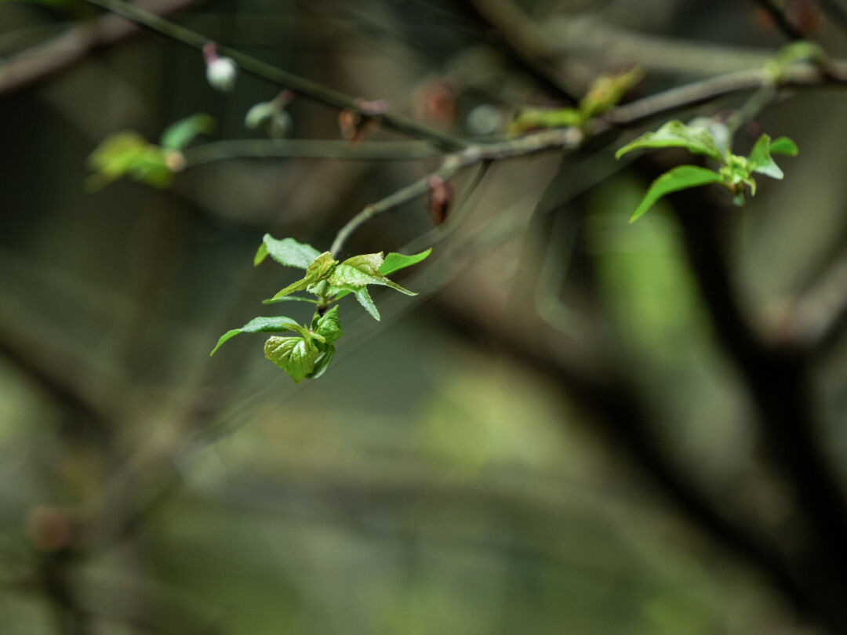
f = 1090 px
Next: overall length of the green leaf at 677,139. Roughly is fine.
Answer:
Maybe 3 centimeters.
how long the leaf cluster at 326,292 in real life
Roughly is fine.
Answer:
Somewhere around 6 centimeters.
